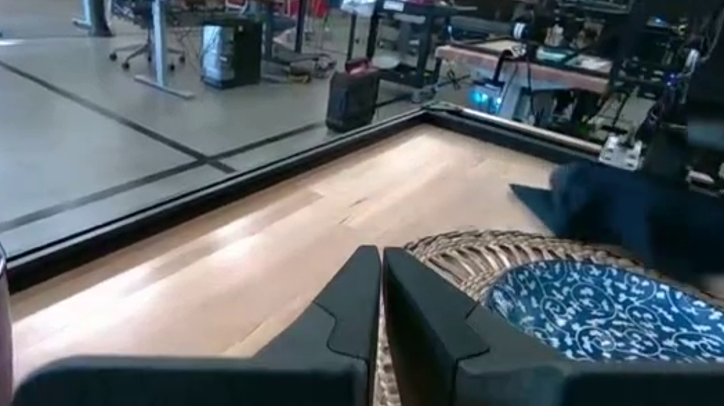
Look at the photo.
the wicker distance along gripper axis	277 mm
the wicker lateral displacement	113 mm to the right
